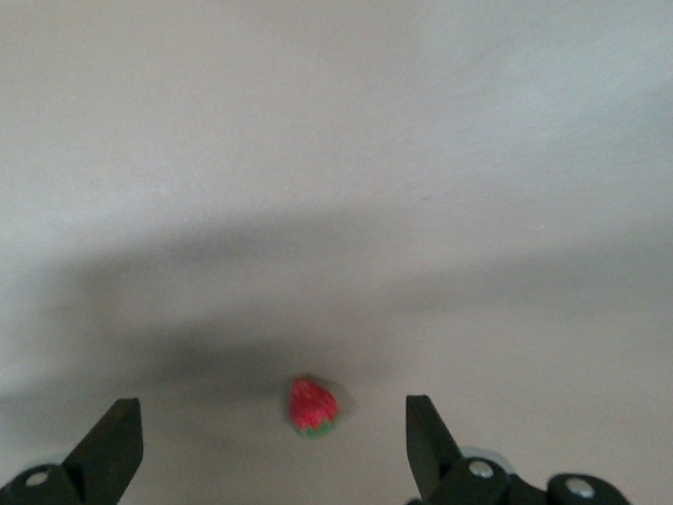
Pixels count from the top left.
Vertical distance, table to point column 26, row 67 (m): 0.000
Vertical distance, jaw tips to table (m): 0.139
